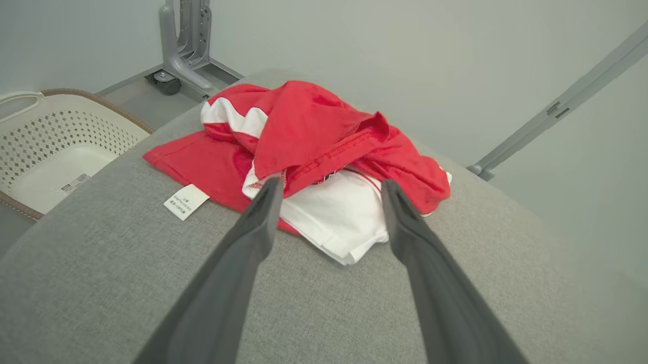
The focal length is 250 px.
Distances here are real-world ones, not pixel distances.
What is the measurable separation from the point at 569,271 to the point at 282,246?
46.1 centimetres

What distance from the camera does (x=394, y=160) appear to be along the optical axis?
0.265m

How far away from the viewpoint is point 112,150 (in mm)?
553

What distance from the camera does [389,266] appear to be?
0.845 ft

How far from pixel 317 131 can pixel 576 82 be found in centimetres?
68.5

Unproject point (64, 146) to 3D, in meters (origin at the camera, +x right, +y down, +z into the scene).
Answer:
(-0.572, -0.062, 0.517)

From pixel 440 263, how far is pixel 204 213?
0.699ft

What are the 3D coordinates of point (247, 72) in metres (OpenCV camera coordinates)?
(-0.247, -0.335, 0.799)

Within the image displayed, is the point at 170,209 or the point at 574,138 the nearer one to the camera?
the point at 170,209

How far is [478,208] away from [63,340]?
0.477 metres

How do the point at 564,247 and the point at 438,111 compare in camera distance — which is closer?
the point at 564,247

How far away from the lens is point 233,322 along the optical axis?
0.206 feet

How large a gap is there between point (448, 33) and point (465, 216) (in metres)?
0.447

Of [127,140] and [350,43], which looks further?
[350,43]

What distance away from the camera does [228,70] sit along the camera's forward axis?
0.819 metres

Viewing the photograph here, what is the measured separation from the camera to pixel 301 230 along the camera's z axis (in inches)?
9.22

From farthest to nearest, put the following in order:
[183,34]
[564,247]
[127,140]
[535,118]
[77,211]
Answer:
1. [183,34]
2. [535,118]
3. [127,140]
4. [564,247]
5. [77,211]

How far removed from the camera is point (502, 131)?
2.177 feet

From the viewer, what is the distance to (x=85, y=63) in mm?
498

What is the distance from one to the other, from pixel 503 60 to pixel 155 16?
0.839m

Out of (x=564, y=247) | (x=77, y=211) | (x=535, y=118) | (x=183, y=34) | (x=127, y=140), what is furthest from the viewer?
(x=183, y=34)

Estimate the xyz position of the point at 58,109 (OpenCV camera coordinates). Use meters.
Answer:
(-0.532, -0.132, 0.468)

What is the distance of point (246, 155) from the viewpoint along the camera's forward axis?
257 mm
